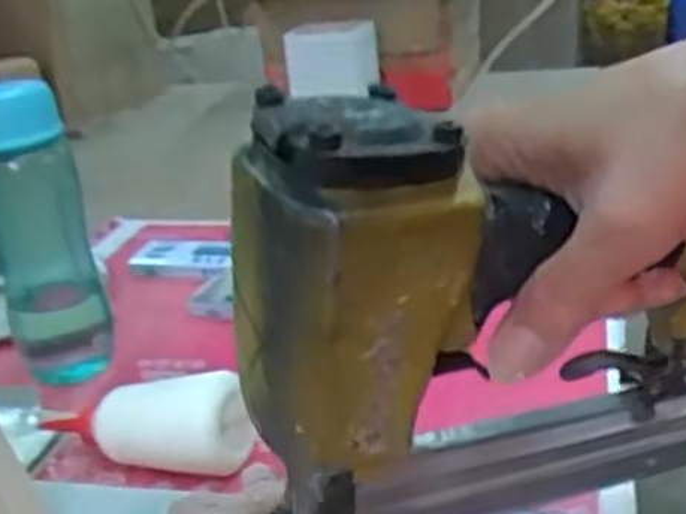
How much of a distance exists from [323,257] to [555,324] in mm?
85

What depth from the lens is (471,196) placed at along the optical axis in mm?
254

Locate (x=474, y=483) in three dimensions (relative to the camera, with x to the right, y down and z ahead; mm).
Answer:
(46, 80, 331)

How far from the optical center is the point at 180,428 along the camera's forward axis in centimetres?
59.8

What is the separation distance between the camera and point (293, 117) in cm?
24.6

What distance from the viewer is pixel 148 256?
3.145ft

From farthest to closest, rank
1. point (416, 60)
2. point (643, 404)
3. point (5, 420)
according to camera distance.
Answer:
1. point (416, 60)
2. point (5, 420)
3. point (643, 404)

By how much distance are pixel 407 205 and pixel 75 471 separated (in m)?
0.48

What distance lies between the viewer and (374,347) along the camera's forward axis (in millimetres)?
254

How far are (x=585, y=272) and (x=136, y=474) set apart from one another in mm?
430

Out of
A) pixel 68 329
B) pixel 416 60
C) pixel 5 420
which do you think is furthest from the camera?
pixel 416 60

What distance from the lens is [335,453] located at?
0.27m

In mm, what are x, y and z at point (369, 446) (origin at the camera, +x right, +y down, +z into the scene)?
(8, 55, 272)

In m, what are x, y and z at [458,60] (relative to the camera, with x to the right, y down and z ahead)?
(0.180, -0.307, 1.465)

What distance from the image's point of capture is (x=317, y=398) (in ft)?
0.85

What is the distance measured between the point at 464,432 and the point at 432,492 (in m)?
0.02

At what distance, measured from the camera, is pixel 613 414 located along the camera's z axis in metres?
0.36

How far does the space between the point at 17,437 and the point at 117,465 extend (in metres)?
0.10

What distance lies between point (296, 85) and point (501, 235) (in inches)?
43.82

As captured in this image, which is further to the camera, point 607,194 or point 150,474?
point 150,474

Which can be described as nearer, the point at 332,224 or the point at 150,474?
the point at 332,224

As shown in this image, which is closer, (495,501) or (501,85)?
(495,501)

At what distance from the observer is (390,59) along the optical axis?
1.47 metres
